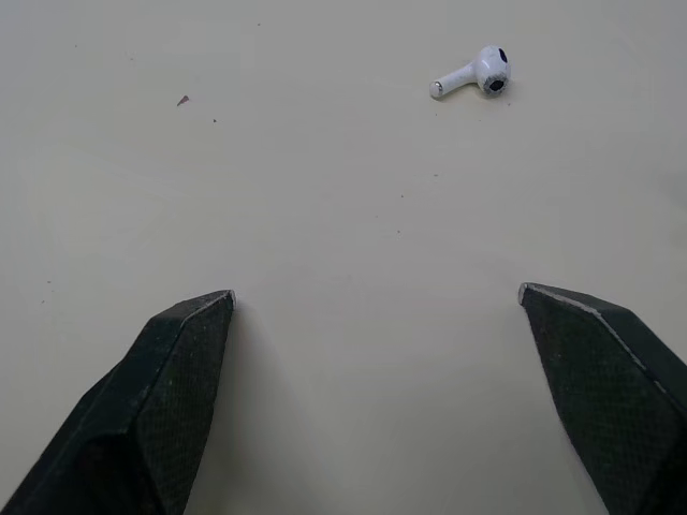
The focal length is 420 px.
The spot at pixel 595,381 has a depth from the camera of 7.3 cm.
Taking depth into account, the spot at pixel 545,354 and the spot at pixel 595,381 are 1.6 cm apart.
The image puts the spot at pixel 417,311 at a depth of 10.3 cm.
The camera sees the spot at pixel 366,422 at a depth of 9.1 cm.
From the viewpoint of this photo, the spot at pixel 545,354 is 8.8 cm away.
Relative to the spot at pixel 237,453, the spot at pixel 439,108 is further back by 5.3 cm.
In this image, the depth of the spot at pixel 500,63 is roughly 14.0 cm.
